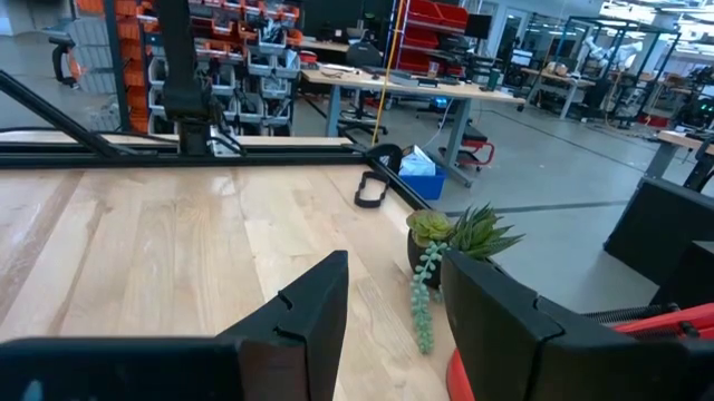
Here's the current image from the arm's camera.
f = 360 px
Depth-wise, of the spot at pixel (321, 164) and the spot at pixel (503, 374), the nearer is the spot at pixel (503, 374).
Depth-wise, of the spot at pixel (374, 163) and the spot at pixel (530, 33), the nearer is the spot at pixel (374, 163).
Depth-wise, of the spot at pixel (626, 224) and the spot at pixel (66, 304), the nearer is the spot at pixel (66, 304).
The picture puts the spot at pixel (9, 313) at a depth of 0.338 meters.
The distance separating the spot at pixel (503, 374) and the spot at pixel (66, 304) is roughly 0.433 meters.
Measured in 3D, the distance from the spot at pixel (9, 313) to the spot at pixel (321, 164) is 0.532 meters.
